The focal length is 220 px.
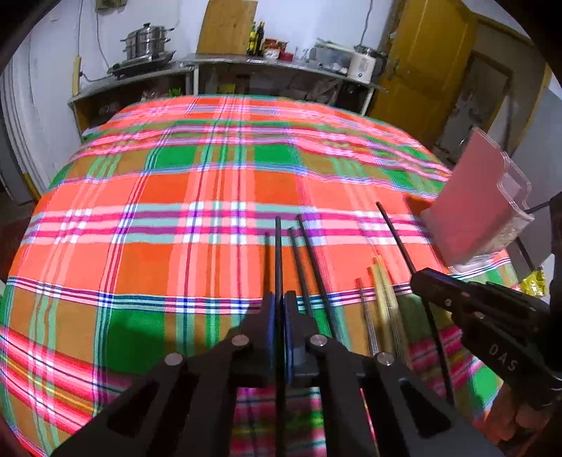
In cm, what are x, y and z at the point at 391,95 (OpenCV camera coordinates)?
(77.9, -100.0, 107.5)

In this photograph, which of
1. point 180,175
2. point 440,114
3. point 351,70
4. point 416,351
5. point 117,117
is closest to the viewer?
point 416,351

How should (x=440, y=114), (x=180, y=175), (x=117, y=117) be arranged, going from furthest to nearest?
(x=440, y=114) > (x=117, y=117) > (x=180, y=175)

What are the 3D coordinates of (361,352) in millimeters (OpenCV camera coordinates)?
(58, 76, 126)

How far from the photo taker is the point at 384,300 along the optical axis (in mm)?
150

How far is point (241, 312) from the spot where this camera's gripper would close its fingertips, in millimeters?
25

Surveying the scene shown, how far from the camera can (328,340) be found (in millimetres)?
78

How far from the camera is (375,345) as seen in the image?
0.425 ft

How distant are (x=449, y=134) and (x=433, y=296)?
12.480ft

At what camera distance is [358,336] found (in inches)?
5.24

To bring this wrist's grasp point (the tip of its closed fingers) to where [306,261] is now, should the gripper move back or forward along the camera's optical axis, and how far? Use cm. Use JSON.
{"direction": "forward", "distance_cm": 3.1}

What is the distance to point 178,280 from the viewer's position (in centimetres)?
13.3

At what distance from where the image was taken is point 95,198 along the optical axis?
157 millimetres

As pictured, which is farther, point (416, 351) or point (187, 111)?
point (187, 111)

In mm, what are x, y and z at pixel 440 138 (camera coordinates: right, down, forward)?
(2524, -1599, 2345)

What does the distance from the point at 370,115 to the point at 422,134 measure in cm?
64.9

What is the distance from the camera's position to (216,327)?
122mm

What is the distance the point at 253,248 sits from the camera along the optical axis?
15.9 centimetres

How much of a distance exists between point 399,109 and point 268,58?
3.237 feet

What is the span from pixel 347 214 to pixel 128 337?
207mm

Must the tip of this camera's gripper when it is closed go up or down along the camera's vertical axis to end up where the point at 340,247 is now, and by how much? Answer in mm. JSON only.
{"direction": "up", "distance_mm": 30}

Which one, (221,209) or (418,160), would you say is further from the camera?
(418,160)

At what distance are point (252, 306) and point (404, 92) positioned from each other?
169.0cm

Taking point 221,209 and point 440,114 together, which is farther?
point 440,114

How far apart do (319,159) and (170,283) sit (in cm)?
21.1

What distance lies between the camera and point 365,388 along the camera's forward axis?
0.064 m

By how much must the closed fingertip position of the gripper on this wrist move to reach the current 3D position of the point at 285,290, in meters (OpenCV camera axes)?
(0.006, -0.002, 0.015)
